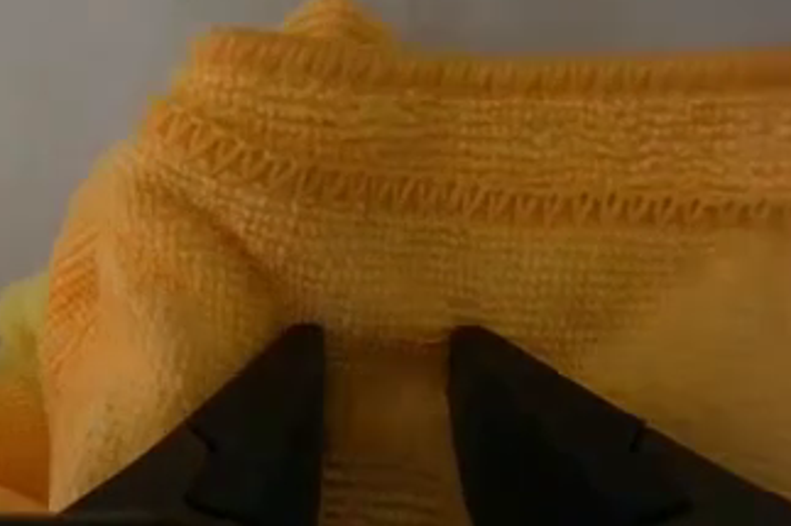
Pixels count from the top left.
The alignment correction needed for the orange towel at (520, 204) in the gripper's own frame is 1 inch right and 1 inch up.
